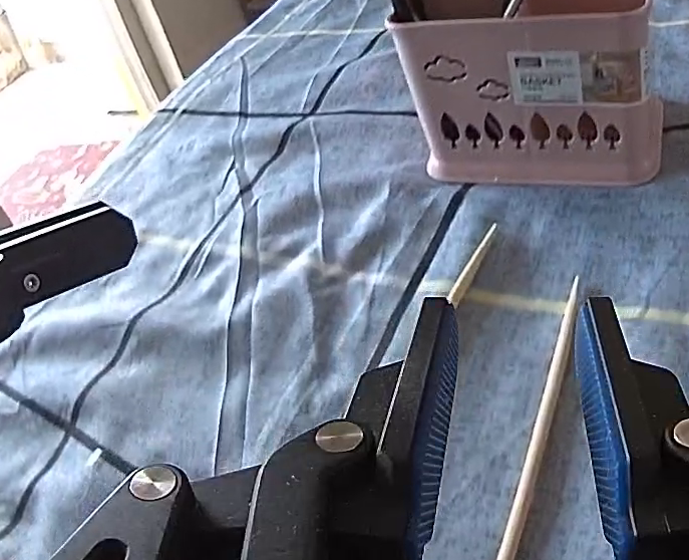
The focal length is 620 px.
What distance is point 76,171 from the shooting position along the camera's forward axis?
7.344ft

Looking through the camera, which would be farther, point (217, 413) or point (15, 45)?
point (15, 45)

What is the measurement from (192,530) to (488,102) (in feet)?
0.999

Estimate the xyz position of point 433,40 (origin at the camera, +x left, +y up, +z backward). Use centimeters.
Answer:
(-4.6, 12.9, -31.5)

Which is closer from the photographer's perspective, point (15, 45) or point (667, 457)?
point (667, 457)

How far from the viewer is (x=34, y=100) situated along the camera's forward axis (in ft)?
10.424

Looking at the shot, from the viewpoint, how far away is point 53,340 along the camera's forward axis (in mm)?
401

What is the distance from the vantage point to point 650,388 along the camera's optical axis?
8.9cm

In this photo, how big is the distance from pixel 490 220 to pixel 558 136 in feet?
0.203

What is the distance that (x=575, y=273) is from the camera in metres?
0.297

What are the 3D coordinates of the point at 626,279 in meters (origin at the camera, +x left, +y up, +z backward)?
(-0.137, -0.003, -0.282)

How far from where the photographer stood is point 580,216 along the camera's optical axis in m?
0.321

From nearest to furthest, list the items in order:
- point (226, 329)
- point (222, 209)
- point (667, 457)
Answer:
point (667, 457) → point (226, 329) → point (222, 209)

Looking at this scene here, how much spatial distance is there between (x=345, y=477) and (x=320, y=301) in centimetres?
26.4

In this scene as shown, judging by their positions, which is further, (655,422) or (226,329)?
(226,329)

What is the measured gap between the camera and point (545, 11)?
0.314m

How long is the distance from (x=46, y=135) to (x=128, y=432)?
2814mm

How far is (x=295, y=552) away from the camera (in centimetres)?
6.7

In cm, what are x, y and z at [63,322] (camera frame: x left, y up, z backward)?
(20.3, -3.8, -41.0)

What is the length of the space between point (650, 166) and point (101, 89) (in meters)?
2.585

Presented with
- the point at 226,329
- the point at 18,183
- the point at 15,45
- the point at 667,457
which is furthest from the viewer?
the point at 15,45

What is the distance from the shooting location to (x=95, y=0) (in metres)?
1.469

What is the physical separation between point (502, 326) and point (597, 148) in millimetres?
122
